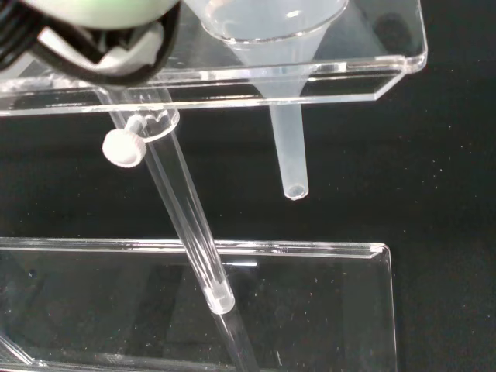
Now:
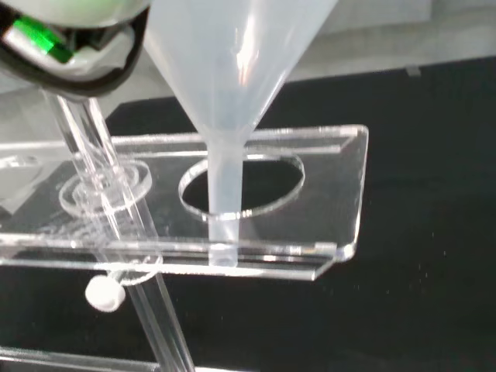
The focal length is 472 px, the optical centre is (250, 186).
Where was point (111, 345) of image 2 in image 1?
[122, 216]
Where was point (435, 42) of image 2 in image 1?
out of view
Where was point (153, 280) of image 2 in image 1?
[168, 139]
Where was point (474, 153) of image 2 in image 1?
out of view
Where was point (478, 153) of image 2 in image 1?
out of view
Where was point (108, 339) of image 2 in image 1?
[118, 211]
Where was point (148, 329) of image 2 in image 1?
[164, 193]
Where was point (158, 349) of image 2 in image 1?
[174, 214]
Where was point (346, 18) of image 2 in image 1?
out of view
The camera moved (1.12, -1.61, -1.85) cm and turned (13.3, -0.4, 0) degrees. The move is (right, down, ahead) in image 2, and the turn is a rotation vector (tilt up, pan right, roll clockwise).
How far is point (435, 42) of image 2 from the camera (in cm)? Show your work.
Same point in image 1: out of view, so can't triangulate
Depth ≈ 86.7 cm
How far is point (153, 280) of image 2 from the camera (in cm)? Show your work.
Same point in image 1: (168, 139)
Lens distortion: small
Without the rotation = (168, 139) rotated by (-13.3, 0.4, 0) degrees = (171, 249)
Parallax in y = 249 - 280 = -31 px
Pixels from centre = 249 - 186 = 63 px
Depth = (focal length · move down - pixels from centre · move ahead) / parallax = (472 · (-1.61) - 63 · (-1.85)) / (-31) = (-759.92 - (-116.55)) / (-31) = -643.37 / (-31) = 20.8 cm
